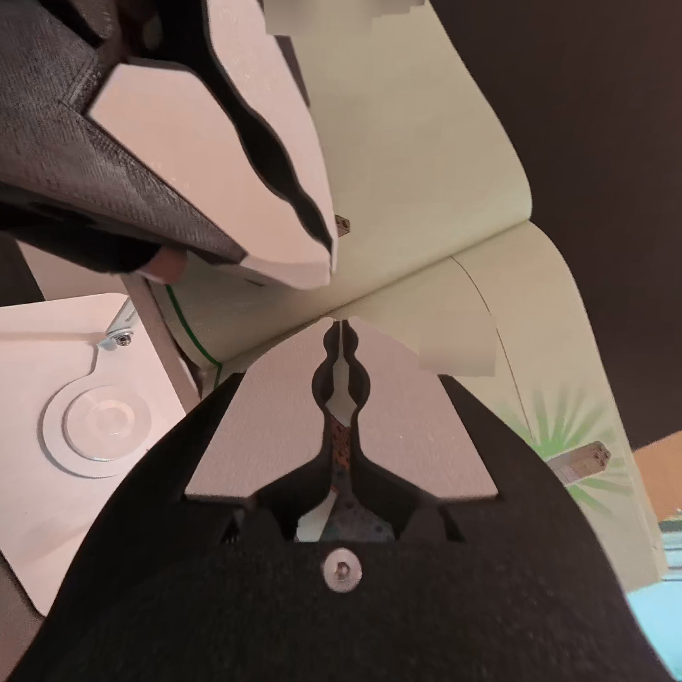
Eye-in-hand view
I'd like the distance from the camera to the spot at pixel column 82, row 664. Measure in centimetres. about 4.1 centimetres
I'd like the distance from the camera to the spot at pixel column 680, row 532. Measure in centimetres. about 361.3 centimetres
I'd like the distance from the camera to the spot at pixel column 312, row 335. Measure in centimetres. about 11.3 centimetres
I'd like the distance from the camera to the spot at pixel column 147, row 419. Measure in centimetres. about 29.0 centimetres
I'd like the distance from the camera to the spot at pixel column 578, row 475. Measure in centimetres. about 15.0 centimetres
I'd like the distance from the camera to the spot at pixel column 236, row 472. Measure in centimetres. about 6.8 centimetres
